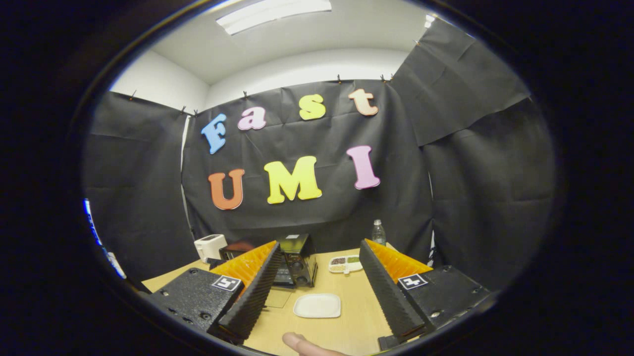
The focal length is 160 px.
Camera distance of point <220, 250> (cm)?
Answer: Close to 48 centimeters.
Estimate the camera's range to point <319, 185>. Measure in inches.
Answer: It's 39 inches away.
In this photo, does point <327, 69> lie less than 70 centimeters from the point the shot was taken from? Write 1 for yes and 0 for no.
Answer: 0
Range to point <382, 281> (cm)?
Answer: Approximately 8 centimeters.
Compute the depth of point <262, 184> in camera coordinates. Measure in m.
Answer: It's roughly 1.02 meters from the lens.
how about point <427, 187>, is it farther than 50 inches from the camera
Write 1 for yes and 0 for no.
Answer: 0
